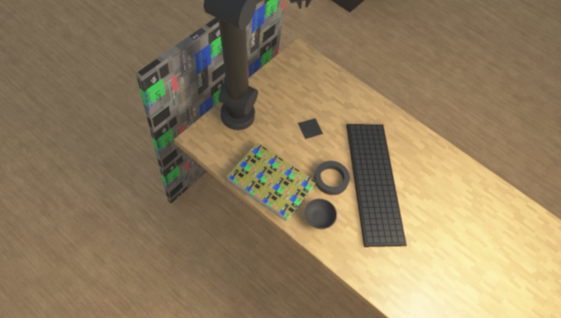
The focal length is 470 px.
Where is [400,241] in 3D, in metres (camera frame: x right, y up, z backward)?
(0.356, -0.245, -1.397)

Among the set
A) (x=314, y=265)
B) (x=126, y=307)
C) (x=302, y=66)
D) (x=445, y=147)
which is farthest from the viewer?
(x=314, y=265)

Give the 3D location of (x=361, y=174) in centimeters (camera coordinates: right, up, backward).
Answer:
(26.0, -5.0, -150.2)

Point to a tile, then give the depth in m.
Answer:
(310, 128), 1.585 m

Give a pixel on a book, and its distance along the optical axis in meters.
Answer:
[271, 181], 1.446 meters

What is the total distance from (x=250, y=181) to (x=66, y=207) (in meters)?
1.002

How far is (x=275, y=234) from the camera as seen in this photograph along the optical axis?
6.697ft

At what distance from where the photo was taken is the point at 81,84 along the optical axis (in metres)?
2.333

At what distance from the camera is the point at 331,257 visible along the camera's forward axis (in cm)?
137.0

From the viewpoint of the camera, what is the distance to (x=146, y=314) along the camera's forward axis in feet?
6.002

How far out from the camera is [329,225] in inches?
54.98

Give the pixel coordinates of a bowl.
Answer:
(320, 213)

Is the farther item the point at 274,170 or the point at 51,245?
the point at 51,245

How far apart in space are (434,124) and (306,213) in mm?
1287

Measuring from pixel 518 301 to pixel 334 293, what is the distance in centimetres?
75.8

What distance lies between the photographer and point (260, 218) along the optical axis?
6.798 feet

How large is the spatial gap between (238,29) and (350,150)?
1.957 feet

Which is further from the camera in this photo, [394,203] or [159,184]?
[159,184]

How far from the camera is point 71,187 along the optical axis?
206.0cm

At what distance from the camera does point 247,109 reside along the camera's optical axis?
1473 mm
